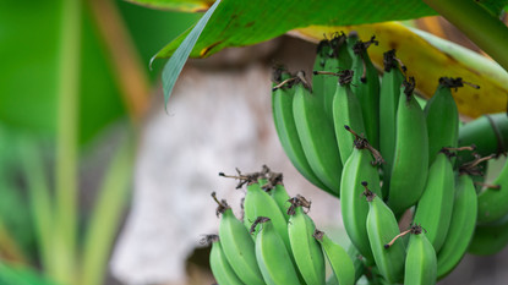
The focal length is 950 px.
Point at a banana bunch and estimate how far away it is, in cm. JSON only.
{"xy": [373, 199], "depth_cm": 85.4}
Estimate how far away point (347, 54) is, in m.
0.94
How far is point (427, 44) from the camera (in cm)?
102.6
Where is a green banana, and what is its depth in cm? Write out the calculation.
Location: (389, 113)
Edge pixels: (386, 198), (392, 49)
Span in the image = √((392 − 386)² + (198 − 49)²) = 149 px
Real span ≈ 14.6 cm
Depth = focal length × real span ÷ span in the image = 950 × 14.6 ÷ 149 = 93.1 cm
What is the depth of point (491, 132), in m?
0.98
